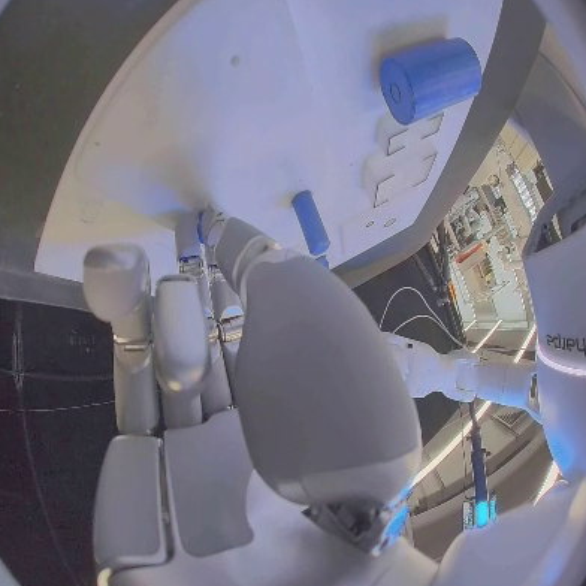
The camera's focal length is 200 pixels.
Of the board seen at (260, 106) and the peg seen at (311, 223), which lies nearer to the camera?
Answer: board
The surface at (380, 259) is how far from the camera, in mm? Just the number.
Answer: 529
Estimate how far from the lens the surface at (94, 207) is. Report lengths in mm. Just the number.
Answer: 81
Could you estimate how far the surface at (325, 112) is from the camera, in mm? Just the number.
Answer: 104
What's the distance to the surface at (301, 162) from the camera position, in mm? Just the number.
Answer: 133
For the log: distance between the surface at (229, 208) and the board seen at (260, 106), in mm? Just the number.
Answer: 71
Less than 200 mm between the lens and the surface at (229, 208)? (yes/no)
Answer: yes
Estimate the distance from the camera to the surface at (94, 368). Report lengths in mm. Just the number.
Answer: 433
